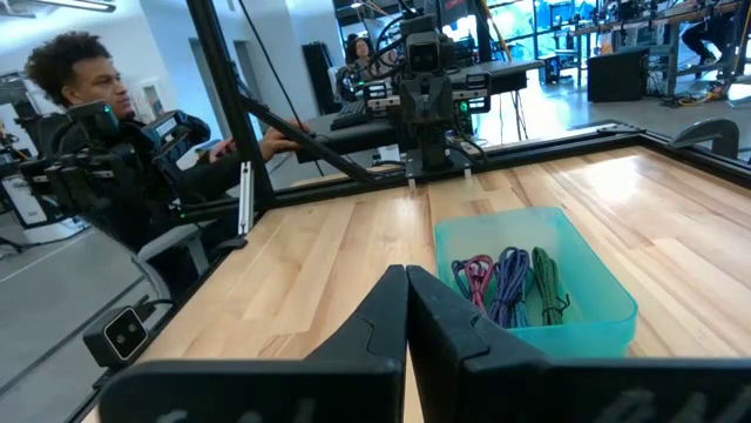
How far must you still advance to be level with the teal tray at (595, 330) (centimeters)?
9.5 centimeters

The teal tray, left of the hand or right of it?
right

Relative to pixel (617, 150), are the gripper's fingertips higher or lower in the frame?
lower

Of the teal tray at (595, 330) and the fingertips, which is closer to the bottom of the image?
the teal tray at (595, 330)

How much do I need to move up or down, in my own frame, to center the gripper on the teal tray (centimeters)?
down: 9.2 centimeters

